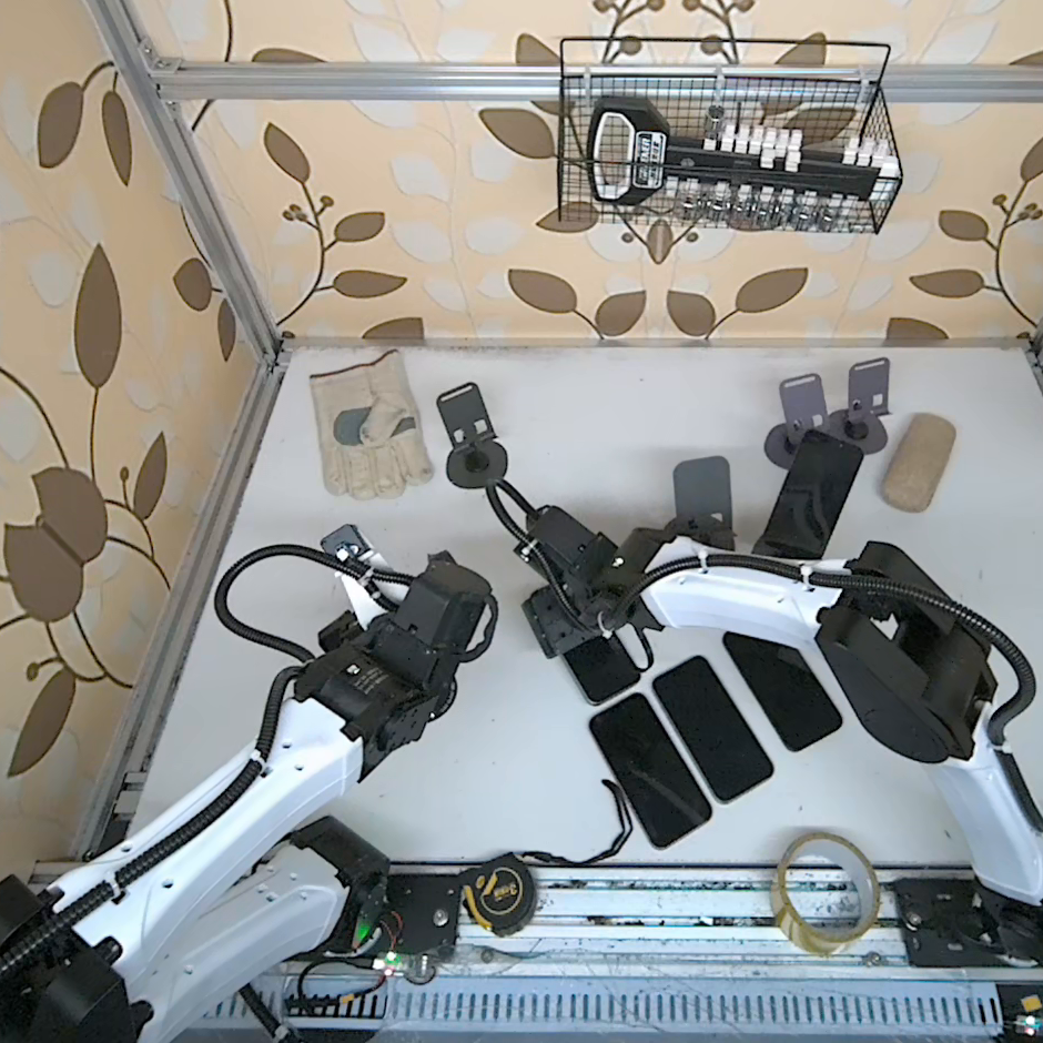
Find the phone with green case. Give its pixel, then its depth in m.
(692, 695), 0.889 m
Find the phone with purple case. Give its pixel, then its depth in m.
(650, 772), 1.048 m
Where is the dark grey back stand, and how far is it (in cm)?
(477, 458), 109.7 cm
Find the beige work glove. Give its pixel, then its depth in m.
(366, 416), 1.127 m
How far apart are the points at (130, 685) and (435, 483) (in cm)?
41.7
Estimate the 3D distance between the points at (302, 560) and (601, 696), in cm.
35.7
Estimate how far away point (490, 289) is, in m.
1.20
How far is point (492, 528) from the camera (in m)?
0.75
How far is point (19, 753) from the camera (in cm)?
76.5
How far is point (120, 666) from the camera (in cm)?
90.5
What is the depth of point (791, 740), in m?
0.86
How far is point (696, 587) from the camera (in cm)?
63.9
